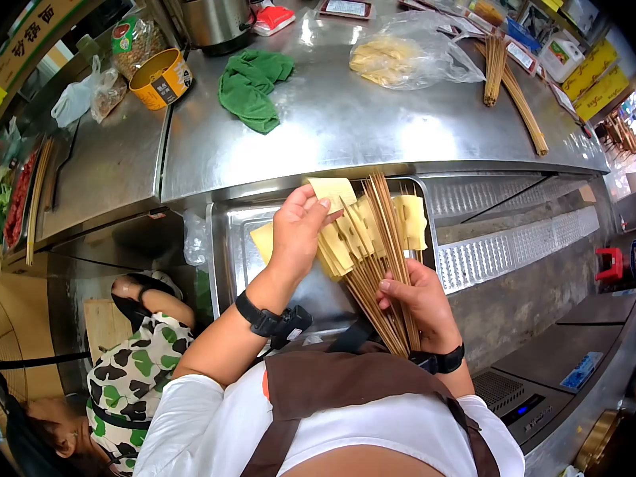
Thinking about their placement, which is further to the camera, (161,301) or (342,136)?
(161,301)

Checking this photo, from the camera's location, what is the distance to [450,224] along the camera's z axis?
1181 mm

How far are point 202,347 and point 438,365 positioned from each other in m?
0.333

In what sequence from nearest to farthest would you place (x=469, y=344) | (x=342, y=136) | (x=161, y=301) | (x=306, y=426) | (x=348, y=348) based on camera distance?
(x=306, y=426)
(x=348, y=348)
(x=342, y=136)
(x=161, y=301)
(x=469, y=344)

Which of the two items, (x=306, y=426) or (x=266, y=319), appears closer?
(x=306, y=426)

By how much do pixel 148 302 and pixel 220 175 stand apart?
0.382m

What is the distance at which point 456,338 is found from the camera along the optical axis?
0.285m

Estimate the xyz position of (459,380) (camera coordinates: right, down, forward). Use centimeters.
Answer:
(22.4, 22.1, 28.6)

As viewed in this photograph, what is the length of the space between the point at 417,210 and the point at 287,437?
0.359m

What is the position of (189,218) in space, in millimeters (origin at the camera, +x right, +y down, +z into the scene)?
(-241, -38, 415)

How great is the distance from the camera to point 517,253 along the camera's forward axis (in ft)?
3.767

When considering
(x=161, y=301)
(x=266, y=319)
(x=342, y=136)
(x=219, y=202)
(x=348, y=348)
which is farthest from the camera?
(x=161, y=301)

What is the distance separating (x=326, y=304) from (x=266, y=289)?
0.157 m

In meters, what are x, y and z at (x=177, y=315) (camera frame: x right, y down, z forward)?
(-0.306, 0.167, 0.451)

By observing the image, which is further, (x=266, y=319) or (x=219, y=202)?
(x=219, y=202)

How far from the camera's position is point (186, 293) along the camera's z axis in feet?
3.555

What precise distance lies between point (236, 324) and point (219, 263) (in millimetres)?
131

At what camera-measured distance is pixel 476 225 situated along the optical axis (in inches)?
46.01

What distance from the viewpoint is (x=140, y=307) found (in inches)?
19.15

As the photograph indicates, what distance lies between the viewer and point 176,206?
1.303 feet

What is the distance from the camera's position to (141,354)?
317 mm

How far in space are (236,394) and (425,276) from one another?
275 mm

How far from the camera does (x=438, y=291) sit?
295 millimetres
